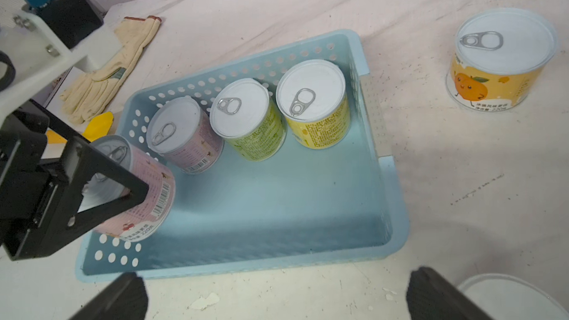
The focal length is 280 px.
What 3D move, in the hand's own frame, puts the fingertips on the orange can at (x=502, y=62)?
Right by 20.2 cm, up by 2.2 cm and forward by 18.5 cm
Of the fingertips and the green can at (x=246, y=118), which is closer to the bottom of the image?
The fingertips
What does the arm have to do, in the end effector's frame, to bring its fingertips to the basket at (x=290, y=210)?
Right by 1.6 cm, down by 12.8 cm and forward by 17.3 cm
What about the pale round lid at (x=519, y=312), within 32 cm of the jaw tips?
Yes
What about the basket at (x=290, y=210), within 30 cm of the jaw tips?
Yes
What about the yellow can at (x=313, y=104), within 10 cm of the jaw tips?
No
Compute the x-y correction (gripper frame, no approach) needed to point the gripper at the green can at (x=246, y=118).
Left by 3.3 cm and down by 4.6 cm
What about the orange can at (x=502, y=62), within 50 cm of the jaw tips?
Yes
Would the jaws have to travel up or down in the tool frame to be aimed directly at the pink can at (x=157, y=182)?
Down
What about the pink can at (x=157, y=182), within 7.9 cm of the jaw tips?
No
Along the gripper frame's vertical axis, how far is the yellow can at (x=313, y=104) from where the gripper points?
Down by 2.5 cm
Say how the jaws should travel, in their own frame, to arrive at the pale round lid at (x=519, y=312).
Right by 13.8 cm, down by 7.2 cm and forward by 3.6 cm
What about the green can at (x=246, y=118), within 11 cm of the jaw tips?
No
